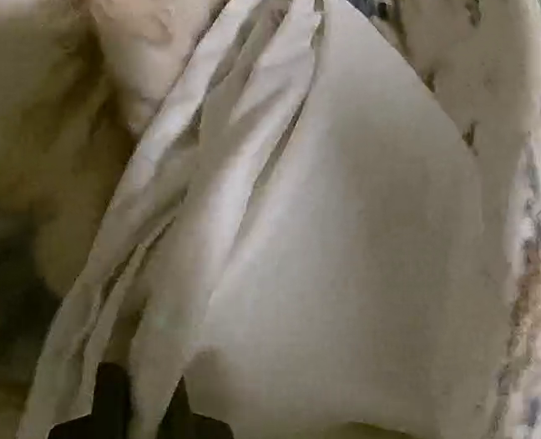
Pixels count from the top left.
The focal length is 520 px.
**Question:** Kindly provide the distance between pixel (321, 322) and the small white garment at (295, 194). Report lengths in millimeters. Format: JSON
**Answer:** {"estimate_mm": 49}

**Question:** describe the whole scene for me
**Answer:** A pale, off-white piece of fabric fills most of the view, gathered near the top and fanning out into folds on the left and a smoother panel on the right. Fuzzy beige material sits behind it on the left, and a mottled light surface with darker patches runs down the right edge. Dark gripper tips show at the bottom left.

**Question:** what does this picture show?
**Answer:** A close-up of draped off-white cloth with folds, with the dark tips of a gripper at the bottom edge.

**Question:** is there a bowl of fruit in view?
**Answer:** No, there's no bowl of fruit here.

